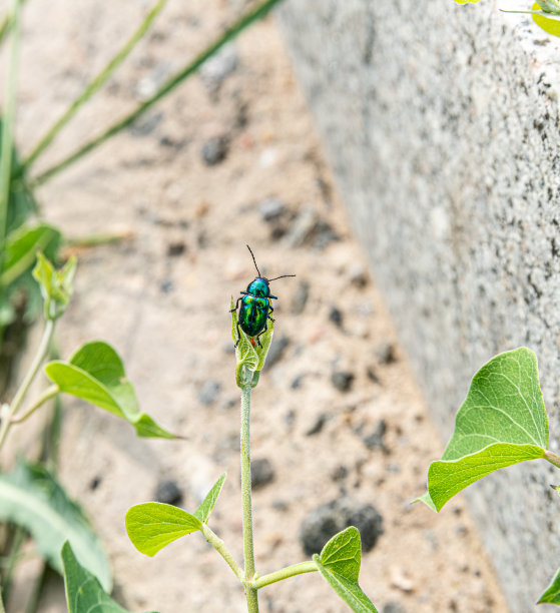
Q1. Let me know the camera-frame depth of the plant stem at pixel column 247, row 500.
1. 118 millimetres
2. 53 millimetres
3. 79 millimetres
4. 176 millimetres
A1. 4

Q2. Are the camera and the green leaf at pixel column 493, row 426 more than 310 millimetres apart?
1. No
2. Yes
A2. 1

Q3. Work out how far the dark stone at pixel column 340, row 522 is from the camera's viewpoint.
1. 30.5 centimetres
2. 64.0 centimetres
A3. 1

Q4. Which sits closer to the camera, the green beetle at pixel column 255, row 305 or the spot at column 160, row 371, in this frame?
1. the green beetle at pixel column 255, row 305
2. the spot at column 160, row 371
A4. 1

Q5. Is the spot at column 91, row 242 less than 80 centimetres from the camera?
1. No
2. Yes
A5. 2

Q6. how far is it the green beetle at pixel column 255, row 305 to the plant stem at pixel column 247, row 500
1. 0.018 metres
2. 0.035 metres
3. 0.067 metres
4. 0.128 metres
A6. 2

